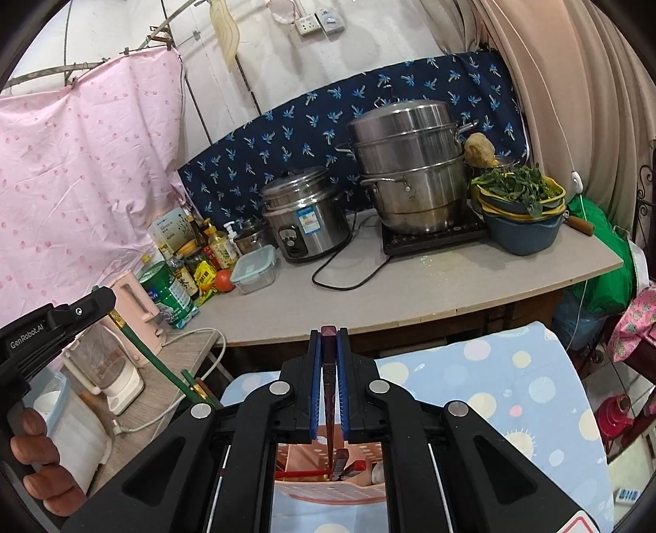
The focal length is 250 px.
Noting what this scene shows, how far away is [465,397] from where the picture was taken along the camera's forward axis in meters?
0.309

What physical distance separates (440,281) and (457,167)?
28.1 centimetres

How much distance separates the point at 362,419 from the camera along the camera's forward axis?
68 millimetres

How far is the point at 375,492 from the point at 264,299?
0.585 m

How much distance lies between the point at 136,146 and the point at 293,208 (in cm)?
74.4

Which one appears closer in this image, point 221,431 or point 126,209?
point 221,431

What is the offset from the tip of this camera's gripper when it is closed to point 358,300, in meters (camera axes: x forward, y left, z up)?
(0.426, -0.063, -0.019)

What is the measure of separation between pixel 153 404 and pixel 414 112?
33.71 inches

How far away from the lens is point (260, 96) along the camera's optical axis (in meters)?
0.851

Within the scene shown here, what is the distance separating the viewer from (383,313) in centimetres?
49.4

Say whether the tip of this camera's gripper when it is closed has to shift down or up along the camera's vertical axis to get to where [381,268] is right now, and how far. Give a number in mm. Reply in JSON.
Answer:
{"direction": "up", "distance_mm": 55}

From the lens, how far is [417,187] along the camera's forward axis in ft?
1.718

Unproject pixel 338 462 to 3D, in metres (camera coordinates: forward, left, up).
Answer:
(0.130, -0.005, -0.120)

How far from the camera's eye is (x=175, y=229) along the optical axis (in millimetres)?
962

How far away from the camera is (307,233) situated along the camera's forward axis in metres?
0.731

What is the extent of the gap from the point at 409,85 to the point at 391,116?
413 mm

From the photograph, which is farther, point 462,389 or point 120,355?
point 120,355

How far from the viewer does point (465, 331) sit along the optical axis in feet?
1.903

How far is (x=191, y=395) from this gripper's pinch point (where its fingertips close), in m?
0.192

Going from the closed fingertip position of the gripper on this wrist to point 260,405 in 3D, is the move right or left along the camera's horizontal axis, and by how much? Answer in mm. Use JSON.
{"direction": "left", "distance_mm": 22}

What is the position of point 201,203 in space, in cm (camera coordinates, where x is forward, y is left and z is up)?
(106.3, 60.6, 34.1)

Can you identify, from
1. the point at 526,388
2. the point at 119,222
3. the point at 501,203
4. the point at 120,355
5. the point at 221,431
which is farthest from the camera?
the point at 119,222

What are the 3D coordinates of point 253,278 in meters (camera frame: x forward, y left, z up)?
(0.729, 0.224, -0.008)

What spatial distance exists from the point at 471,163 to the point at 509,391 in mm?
607

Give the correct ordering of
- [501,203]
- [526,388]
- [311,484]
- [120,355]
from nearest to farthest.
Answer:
[311,484] → [526,388] → [501,203] → [120,355]

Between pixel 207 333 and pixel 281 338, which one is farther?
pixel 207 333

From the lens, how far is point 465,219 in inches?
23.40
